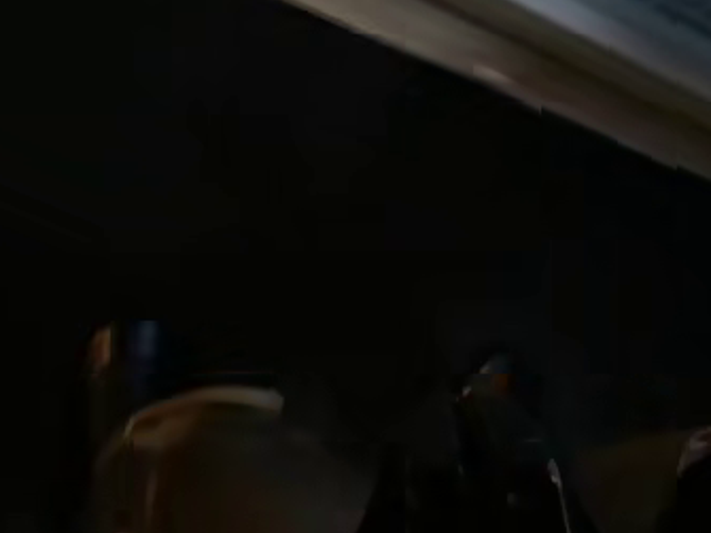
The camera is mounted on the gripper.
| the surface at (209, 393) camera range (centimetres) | 32.7 |
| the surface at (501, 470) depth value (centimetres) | 7.9 |
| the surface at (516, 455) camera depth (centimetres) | 8.0 |
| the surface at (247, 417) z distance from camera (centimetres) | 29.7 |
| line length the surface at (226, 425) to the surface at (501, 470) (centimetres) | 21.8 |
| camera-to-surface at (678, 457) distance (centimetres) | 38.6 |
